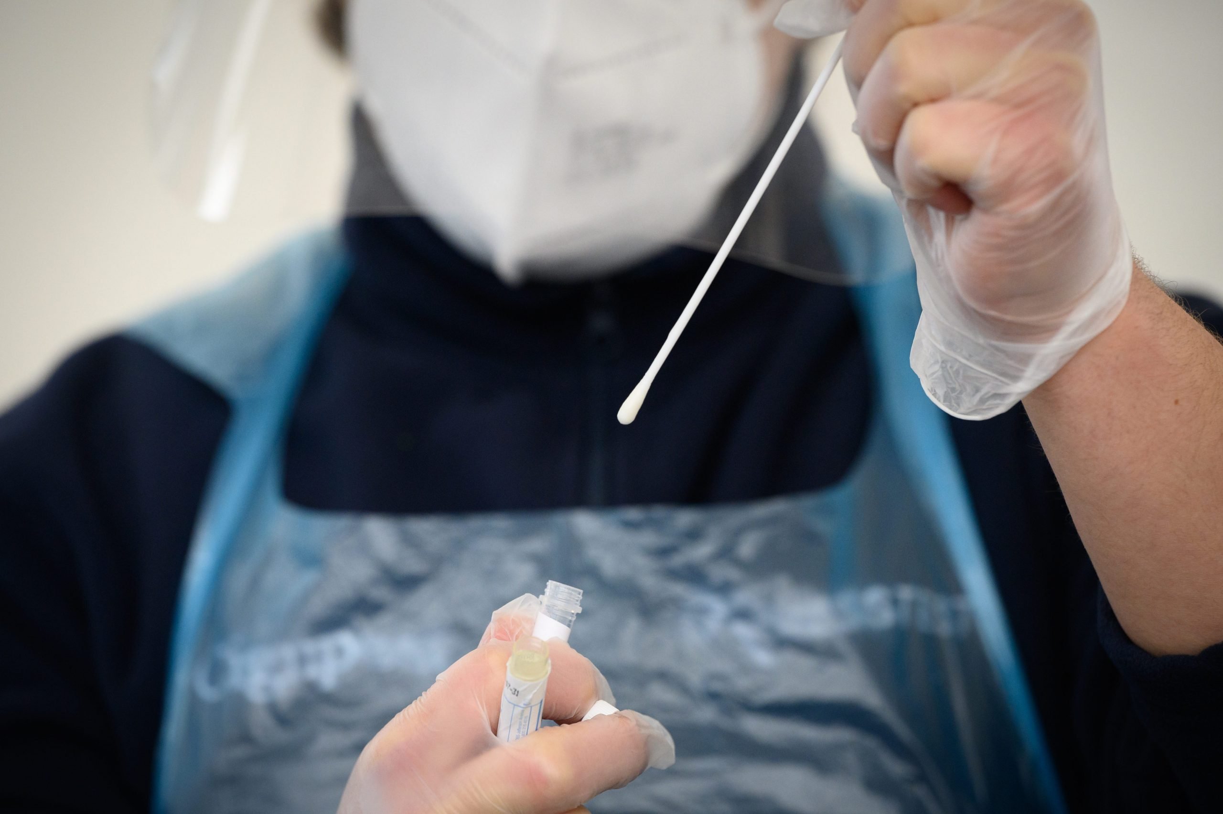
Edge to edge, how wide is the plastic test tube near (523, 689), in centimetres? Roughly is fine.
approx. 1 cm

